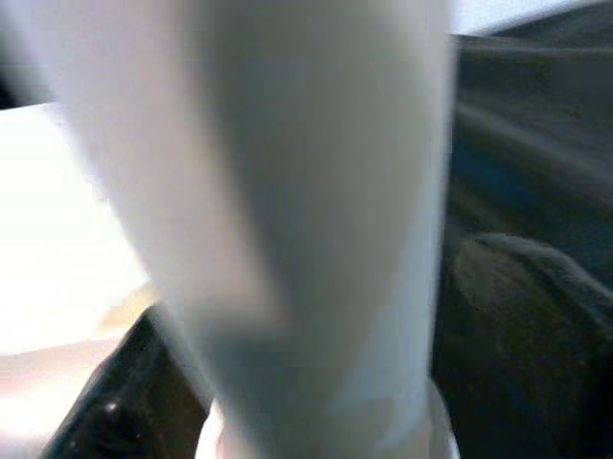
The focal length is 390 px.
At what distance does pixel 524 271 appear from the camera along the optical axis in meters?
0.072

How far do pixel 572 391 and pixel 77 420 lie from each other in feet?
0.255

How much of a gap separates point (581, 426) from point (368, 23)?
0.239ft

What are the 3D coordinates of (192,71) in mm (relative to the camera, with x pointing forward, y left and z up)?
(60, 18, 24)

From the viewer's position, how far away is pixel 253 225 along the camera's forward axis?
61mm

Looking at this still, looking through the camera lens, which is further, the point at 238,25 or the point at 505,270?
the point at 505,270

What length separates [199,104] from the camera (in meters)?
0.061

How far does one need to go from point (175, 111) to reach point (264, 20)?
0.022 meters

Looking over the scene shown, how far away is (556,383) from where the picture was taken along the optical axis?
0.066m

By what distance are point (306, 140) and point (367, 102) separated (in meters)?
0.013

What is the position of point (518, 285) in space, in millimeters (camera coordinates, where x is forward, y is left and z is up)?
(73, -40, -11)

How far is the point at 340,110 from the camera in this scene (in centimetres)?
5.9

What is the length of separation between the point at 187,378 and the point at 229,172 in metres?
0.038

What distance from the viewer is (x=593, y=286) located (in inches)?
2.63

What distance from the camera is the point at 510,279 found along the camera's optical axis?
0.075 metres

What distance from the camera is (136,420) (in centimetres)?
6.0

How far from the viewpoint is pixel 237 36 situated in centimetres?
5.5

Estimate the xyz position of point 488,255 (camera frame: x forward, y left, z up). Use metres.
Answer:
(0.080, -0.038, -0.006)

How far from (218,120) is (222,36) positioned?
0.012 m
